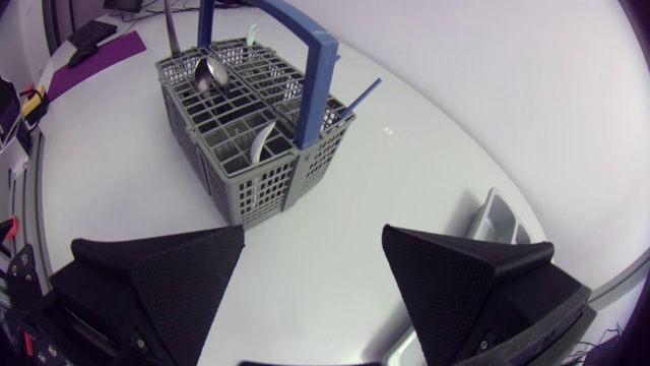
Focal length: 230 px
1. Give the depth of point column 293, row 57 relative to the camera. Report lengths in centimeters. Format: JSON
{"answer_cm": 53.1}
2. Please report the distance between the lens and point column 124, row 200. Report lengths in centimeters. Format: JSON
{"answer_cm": 22.3}
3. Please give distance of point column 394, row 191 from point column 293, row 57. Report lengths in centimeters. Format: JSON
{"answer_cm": 41.1}
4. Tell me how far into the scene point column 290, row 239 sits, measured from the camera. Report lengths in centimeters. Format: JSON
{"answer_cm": 26.1}
